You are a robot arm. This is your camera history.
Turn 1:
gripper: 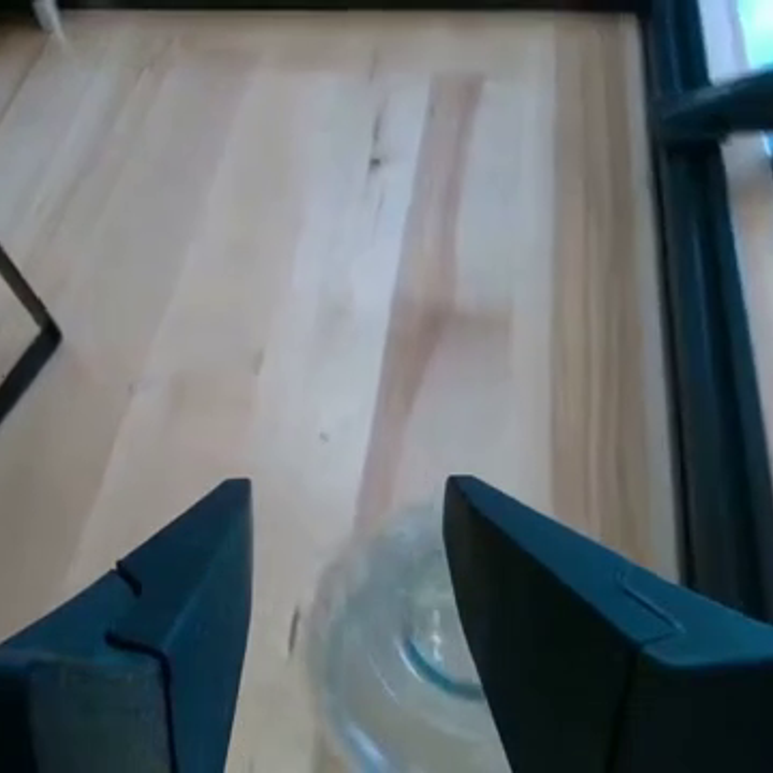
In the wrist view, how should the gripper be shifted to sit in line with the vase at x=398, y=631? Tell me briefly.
2.0 centimetres right and 8.1 centimetres down, then it's aligned.
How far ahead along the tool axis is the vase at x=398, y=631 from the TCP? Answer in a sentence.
The vase at x=398, y=631 is 6.7 centimetres ahead.
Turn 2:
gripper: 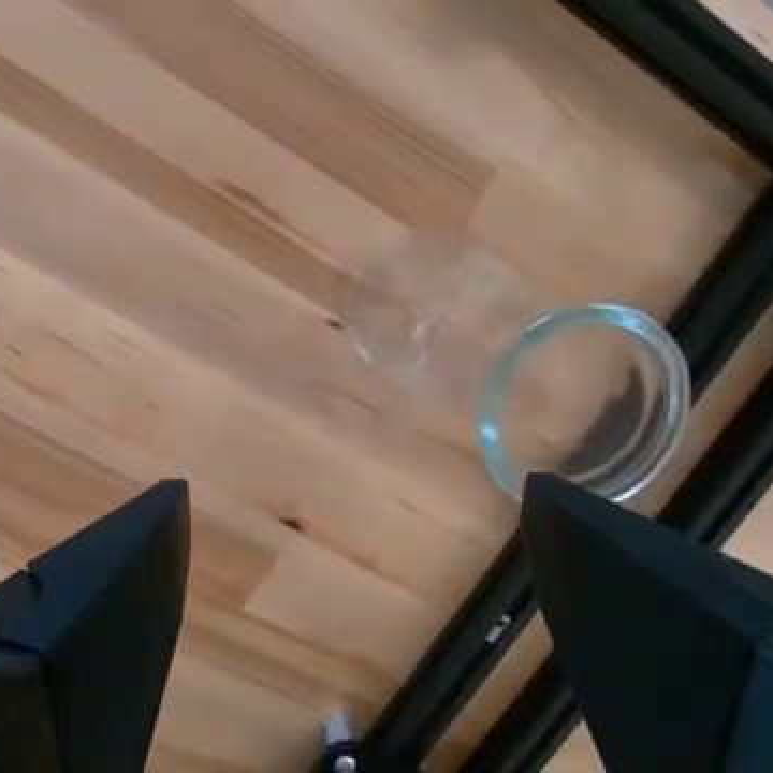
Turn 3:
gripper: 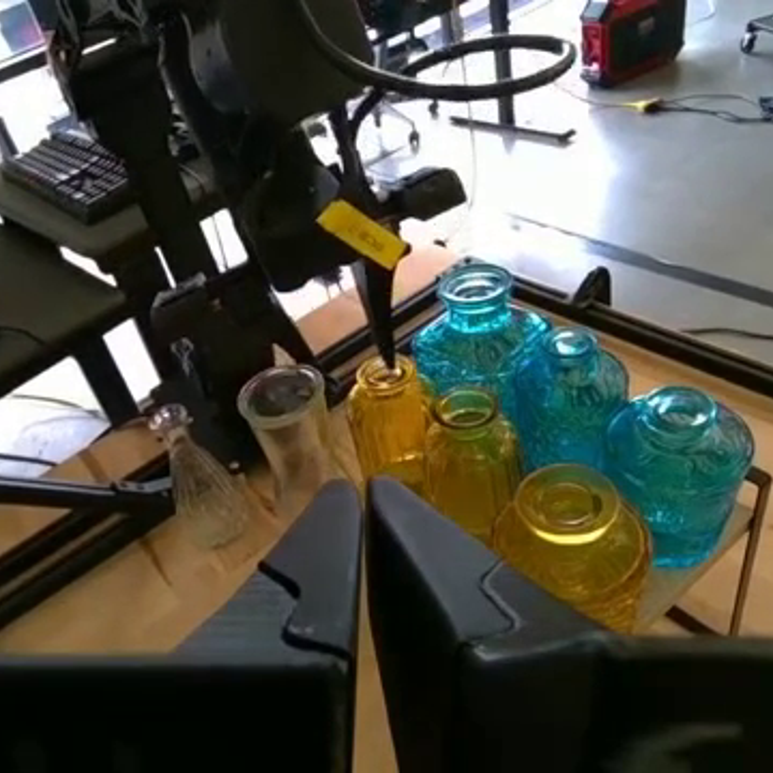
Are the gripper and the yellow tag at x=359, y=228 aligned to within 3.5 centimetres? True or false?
True.
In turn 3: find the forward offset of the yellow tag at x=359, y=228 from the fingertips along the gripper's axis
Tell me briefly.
About 24.7 centimetres along the axis.
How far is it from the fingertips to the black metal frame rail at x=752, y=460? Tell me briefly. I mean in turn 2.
approx 26.8 centimetres
